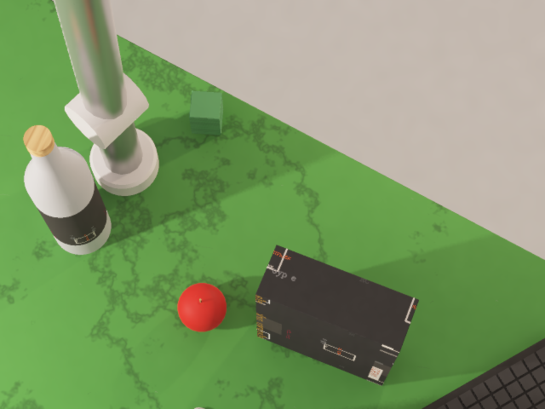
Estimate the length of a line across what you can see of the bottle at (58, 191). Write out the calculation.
True size ≈ 7.3 cm
Endpoints: (35, 205), (90, 173)
Size in the image = √((90 − 35)² + (205 − 173)²) = 64 px
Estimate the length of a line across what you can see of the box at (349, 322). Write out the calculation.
True size ≈ 16.9 cm
Endpoints: (258, 287), (402, 343)
Size in the image = √((402 − 258)² + (343 − 287)²) = 155 px
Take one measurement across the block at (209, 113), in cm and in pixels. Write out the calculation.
True size ≈ 4.3 cm
Endpoints: (190, 112), (222, 114)
Size in the image = √((222 − 190)² + (114 − 112)²) = 32 px
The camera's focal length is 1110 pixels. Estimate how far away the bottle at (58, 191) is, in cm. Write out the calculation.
Distance from the camera = focal length × true size ÷ size in the image = 1110 × 7.3 ÷ 64 = 126.6 cm
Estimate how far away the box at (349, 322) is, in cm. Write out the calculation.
Distance from the camera = focal length × true size ÷ size in the image = 1110 × 16.9 ÷ 155 = 121.0 cm
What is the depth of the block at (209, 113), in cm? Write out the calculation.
Distance from the camera = focal length × true size ÷ size in the image = 1110 × 4.3 ÷ 32 = 149.2 cm
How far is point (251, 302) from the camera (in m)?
1.432
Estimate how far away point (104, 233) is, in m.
1.436
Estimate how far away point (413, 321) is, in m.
1.425
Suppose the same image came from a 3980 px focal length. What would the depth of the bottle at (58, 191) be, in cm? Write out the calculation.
Distance from the camera = focal length × true size ÷ size in the image = 3980 × 7.3 ÷ 64 = 454.0 cm
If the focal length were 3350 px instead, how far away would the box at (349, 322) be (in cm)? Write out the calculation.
Distance from the camera = focal length × true size ÷ size in the image = 3350 × 16.9 ÷ 155 = 365.3 cm
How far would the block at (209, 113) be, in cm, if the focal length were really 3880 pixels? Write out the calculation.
Distance from the camera = focal length × true size ÷ size in the image = 3880 × 4.3 ÷ 32 = 521.4 cm
